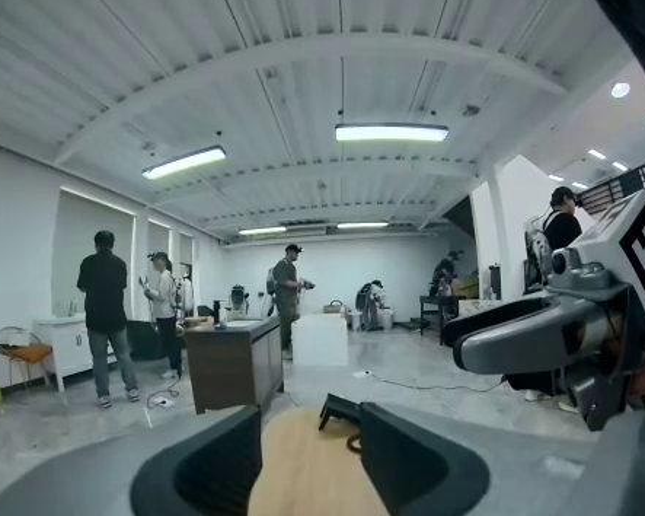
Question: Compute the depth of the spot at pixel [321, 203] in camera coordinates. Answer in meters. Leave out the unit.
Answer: 4.71

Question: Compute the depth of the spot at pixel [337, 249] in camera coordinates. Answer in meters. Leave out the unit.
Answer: 5.25

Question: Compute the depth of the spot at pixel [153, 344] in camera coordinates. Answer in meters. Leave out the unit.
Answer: 2.56

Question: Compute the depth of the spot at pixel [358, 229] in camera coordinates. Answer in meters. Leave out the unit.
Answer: 5.22

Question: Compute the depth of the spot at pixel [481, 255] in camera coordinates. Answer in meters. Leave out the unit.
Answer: 3.31

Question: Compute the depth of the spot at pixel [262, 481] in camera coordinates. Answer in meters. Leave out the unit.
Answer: 0.38

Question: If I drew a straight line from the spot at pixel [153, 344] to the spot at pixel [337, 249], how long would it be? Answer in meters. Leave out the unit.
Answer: 4.17

